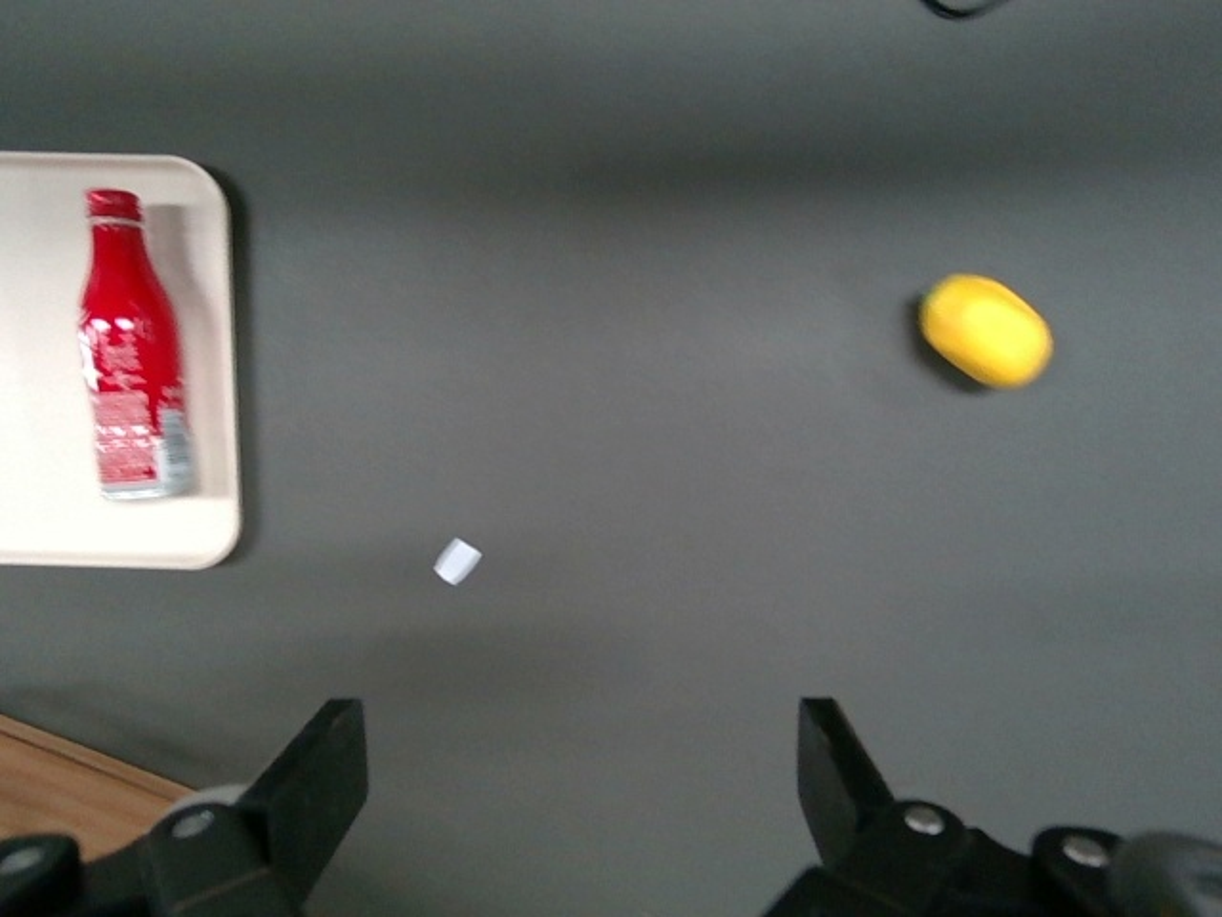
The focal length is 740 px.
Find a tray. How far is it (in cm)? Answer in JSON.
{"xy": [115, 537], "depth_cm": 49.6}
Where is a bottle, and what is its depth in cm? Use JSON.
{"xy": [126, 344], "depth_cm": 45.5}
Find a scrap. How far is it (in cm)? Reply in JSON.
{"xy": [457, 560], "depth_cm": 49.8}
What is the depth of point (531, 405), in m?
0.487
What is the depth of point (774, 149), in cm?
46.9
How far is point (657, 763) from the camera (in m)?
0.512
